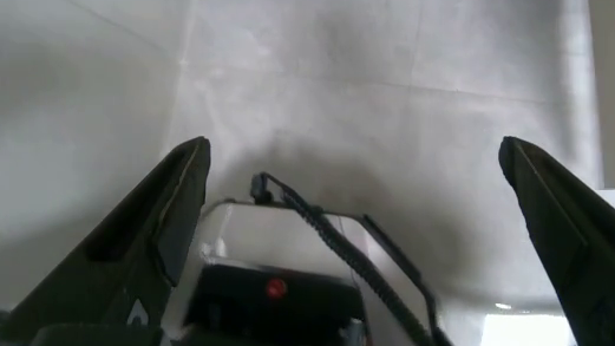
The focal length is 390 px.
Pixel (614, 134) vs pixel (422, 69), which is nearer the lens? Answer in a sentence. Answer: Between pixel (422, 69) and pixel (614, 134), the nearer to the camera turns out to be pixel (614, 134).
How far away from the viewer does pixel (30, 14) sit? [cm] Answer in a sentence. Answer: Pixel (30, 14) is at a depth of 63.7 cm.
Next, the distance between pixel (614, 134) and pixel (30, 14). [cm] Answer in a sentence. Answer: Pixel (614, 134) and pixel (30, 14) sit about 89.4 cm from each other.
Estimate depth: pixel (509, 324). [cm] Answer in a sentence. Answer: From the look of it, pixel (509, 324) is 70.6 cm from the camera.
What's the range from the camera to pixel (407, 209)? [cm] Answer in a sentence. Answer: Seen from the camera, pixel (407, 209) lies at a depth of 77.3 cm.
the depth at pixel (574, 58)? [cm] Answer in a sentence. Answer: Along the camera's viewing axis, pixel (574, 58) is 68.5 cm out.
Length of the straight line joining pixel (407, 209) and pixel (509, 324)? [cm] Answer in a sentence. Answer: The 3D distance between pixel (407, 209) and pixel (509, 324) comes to 27.8 cm.
